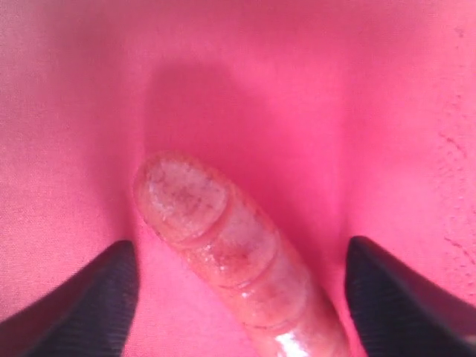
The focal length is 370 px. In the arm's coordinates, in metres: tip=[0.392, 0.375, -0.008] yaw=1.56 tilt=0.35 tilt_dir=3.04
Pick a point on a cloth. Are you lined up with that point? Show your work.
Cloth: pixel (335, 107)
Where the gripper would land: (241, 266)
Gap right in the image: about 0.032 m
Gap up in the image: about 0.054 m
Image right, in the arm's axes = (cos(yaw), sin(yaw)) = (cos(1.56), sin(1.56)) = (0.011, 1.000)
Image up, in the arm's axes = (-sin(yaw), cos(yaw)) = (-1.000, 0.011)
Move = gap right * image right + gap up * image up = 0.032 * (0.011, 1.000) + 0.054 * (-1.000, 0.011) = (-0.054, 0.033) m
Target = tip + move = (0.392, 0.375) + (-0.054, 0.033) = (0.338, 0.408) m
Length of the move = sqrt((-0.054)^2 + 0.033^2) = 0.063 m
Lined up (within 0.02 m)? 0.063 >= 0.02, so no
